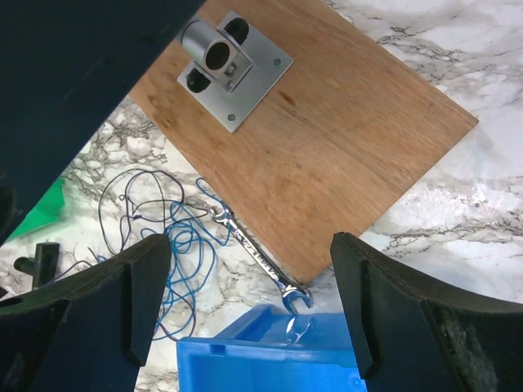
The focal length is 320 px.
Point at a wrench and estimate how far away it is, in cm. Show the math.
Pixel: (291, 290)
Edges: (222, 210), (296, 298)
Apparent size = sqrt((296 - 222)^2 + (298 - 210)^2) = 115 px
Real size: about 12.5 cm
Distance = focal length * real size / apparent size = 320 * 12.5 / 115 = 34.8 cm
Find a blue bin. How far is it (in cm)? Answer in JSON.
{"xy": [271, 351], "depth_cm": 22.5}
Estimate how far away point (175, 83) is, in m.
0.377
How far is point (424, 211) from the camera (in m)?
0.297
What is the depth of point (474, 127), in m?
0.287
